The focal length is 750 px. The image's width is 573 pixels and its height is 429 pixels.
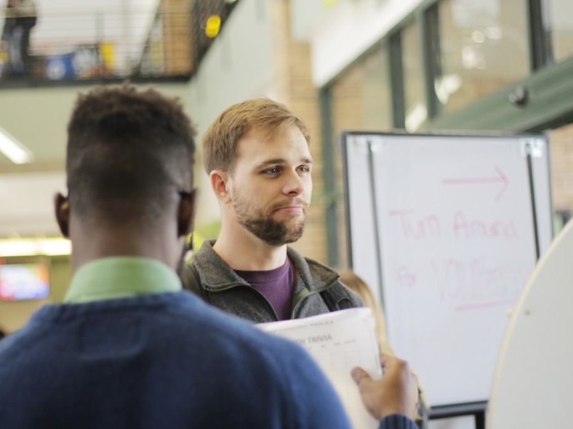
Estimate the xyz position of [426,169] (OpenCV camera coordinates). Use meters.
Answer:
(0.48, -0.16, 2.61)

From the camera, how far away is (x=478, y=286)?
2.65m

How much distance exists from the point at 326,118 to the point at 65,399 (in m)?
6.34

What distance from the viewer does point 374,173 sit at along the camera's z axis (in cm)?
249

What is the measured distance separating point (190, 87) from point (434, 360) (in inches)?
358

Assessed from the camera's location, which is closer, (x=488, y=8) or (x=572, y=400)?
(x=572, y=400)

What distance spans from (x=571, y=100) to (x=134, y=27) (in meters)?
9.02

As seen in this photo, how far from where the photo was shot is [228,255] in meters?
1.64

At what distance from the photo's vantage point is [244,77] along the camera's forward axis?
28.2 ft

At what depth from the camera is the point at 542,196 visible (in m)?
2.73

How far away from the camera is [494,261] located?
2.67m

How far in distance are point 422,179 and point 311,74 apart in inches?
185

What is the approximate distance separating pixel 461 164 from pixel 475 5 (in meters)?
2.23

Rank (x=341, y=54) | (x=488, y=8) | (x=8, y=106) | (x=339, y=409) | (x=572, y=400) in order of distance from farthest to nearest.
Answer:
1. (x=8, y=106)
2. (x=341, y=54)
3. (x=488, y=8)
4. (x=572, y=400)
5. (x=339, y=409)

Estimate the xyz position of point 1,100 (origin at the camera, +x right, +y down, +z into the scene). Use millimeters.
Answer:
(-3866, -1553, 10190)

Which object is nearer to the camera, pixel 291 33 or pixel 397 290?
pixel 397 290

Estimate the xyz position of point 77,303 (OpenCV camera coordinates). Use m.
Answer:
(-0.23, 0.10, 0.84)

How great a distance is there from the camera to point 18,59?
10.6m

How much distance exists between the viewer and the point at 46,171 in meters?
11.2

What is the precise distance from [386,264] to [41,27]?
33.6 ft

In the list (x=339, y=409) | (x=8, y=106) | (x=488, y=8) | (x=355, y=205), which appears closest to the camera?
(x=339, y=409)

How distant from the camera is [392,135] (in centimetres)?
255

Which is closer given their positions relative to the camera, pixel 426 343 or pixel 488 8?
pixel 426 343
